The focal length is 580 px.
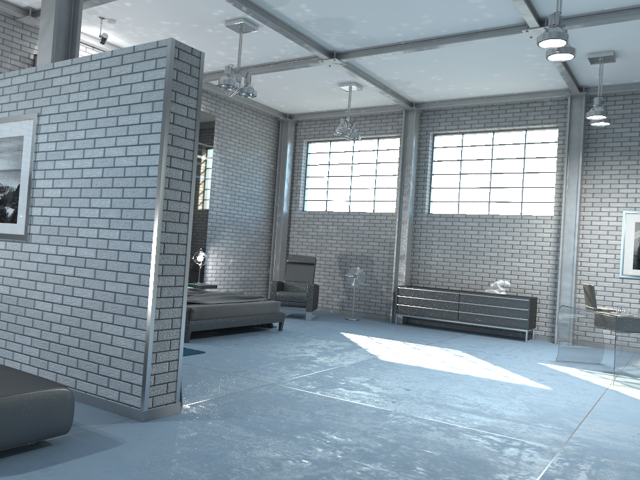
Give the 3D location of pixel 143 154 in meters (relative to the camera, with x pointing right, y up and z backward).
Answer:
(-1.18, 0.57, -3.85)

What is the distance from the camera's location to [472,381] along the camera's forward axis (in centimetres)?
573

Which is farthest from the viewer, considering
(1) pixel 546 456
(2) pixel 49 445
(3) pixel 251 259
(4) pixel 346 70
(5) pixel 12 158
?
(3) pixel 251 259

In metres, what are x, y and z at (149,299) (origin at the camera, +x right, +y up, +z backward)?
(-1.11, -0.38, -3.74)

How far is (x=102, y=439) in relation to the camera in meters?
3.34

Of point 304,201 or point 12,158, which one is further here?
point 304,201

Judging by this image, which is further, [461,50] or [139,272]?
[461,50]

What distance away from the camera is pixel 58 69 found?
4.44 m

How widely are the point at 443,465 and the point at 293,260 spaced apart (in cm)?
750

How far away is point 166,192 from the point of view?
3.79 meters

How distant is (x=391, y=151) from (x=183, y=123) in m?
7.72

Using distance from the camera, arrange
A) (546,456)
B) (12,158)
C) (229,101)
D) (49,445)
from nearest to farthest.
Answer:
(49,445), (546,456), (12,158), (229,101)

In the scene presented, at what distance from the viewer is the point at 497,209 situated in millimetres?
10044

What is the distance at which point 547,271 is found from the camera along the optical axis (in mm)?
9364

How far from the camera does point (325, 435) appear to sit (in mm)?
3690

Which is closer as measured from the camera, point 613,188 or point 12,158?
point 12,158

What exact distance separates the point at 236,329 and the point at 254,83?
14.2 feet

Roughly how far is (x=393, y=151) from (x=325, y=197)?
5.71 ft

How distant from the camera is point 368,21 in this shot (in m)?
7.00

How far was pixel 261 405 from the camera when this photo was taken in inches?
169

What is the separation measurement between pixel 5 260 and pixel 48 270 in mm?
608

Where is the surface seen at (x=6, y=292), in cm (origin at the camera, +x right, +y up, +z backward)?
(-253, -42, -465)

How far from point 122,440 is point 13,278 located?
2.01 m
